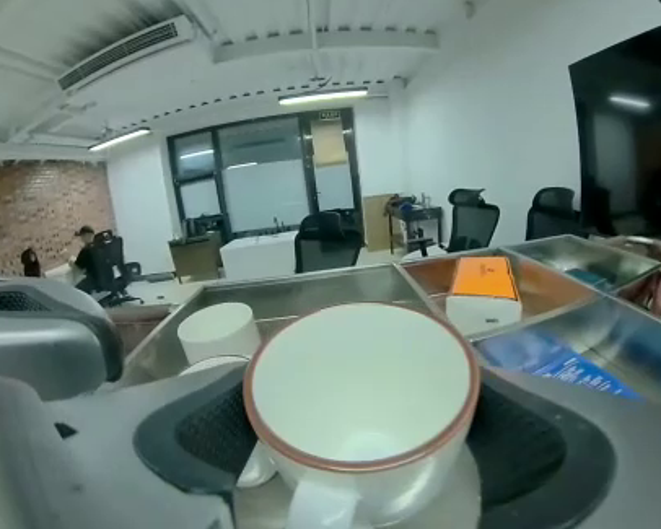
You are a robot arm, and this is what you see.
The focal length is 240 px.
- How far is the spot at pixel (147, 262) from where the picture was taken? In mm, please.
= 4161
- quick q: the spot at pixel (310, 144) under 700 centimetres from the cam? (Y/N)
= Y
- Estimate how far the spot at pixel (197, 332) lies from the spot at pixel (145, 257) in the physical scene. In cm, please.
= 511.4
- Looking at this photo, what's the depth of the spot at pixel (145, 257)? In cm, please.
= 413.5
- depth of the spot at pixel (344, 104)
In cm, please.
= 354.5
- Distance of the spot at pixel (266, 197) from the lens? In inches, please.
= 164.1
